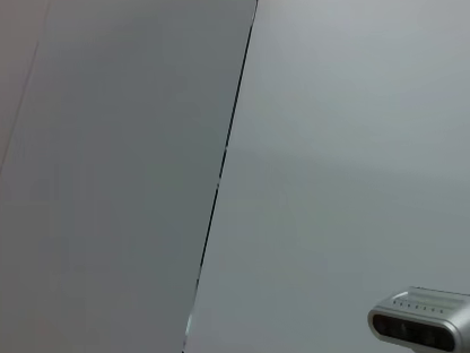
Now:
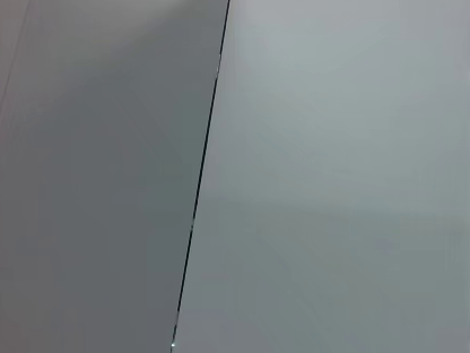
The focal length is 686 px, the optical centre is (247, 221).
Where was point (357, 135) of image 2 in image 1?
[393, 96]
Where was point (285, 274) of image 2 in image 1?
[311, 235]
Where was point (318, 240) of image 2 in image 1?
[346, 202]
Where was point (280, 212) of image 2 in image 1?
[309, 172]
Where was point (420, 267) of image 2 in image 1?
[450, 235]
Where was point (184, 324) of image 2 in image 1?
[207, 279]
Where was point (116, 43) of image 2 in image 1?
out of view
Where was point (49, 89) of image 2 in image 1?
[82, 35]
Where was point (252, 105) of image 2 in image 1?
[286, 60]
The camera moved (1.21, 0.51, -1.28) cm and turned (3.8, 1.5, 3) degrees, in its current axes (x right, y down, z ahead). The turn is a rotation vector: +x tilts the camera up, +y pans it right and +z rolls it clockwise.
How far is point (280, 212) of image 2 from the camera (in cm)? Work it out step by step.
Match in image 1: (309, 172)
Lens distortion: small
With the camera's turn undone = (309, 172) rotated by (-3.8, -1.5, -3) degrees = (289, 215)
Disparity in x = 289 - 280 = 9 px, too small to triangulate
Depth by eye ≈ 102.3 cm
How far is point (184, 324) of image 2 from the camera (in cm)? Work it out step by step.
Match in image 1: (207, 279)
Lens distortion: small
With the camera's turn undone = (207, 279) rotated by (-3.8, -1.5, -3) degrees = (193, 328)
Disparity in x = 193 - 184 = 9 px, too small to triangulate
Depth by eye ≈ 100.0 cm
